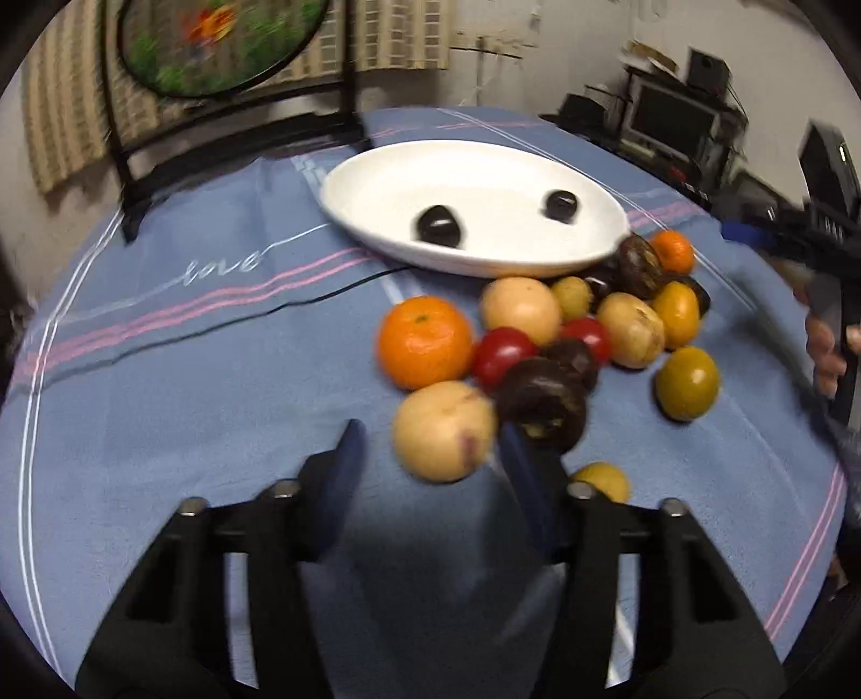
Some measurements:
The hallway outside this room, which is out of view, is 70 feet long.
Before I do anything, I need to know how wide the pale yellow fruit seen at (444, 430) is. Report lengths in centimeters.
3.9
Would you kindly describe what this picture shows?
A gripper reaches towards a cluster of assorted round fruit beside a white dish on a table covered with a blue cloth, with another gripper device held by a hand at the right.
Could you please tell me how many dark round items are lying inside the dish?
There are two dark round items in the dish.
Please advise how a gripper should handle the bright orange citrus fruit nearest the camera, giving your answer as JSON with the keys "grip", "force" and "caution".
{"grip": "close the jaws evenly on opposite sides of the fruit", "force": "gentle", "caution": "avoid squeezing hard or knocking the neighbouring fruit so they do not roll"}
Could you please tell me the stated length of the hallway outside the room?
70 feet.
